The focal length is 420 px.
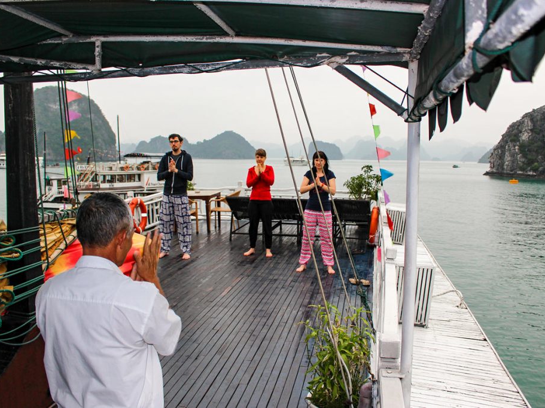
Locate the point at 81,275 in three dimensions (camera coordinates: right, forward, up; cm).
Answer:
(-61, 134, -23)

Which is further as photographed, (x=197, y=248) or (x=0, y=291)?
(x=197, y=248)

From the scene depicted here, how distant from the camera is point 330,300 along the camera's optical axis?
4.68 m

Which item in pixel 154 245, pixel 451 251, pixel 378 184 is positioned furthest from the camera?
pixel 451 251

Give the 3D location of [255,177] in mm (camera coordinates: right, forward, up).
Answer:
(-242, 6036, 390)

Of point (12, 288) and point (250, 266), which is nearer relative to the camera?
point (12, 288)

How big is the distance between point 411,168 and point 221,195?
23.2 feet

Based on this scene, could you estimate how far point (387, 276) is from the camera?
3.21 meters

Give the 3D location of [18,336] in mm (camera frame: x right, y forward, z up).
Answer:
(-1527, 2528, -800)

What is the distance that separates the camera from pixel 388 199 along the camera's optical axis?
14.3 feet

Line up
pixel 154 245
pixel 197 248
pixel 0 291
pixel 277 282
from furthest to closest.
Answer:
1. pixel 197 248
2. pixel 277 282
3. pixel 0 291
4. pixel 154 245

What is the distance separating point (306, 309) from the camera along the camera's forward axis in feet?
14.7

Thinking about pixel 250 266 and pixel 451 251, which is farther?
pixel 451 251

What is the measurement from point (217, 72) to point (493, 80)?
2.05m

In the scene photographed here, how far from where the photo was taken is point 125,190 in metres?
30.7

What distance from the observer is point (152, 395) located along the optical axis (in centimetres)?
141

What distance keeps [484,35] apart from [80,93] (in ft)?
26.9

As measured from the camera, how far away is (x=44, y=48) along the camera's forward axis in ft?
8.48

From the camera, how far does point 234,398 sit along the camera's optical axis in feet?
9.66

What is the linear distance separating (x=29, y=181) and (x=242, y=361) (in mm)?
2099

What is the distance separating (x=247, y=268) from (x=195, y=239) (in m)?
2.02

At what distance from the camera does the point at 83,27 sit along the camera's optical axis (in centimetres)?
222

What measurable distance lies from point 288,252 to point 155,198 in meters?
3.05
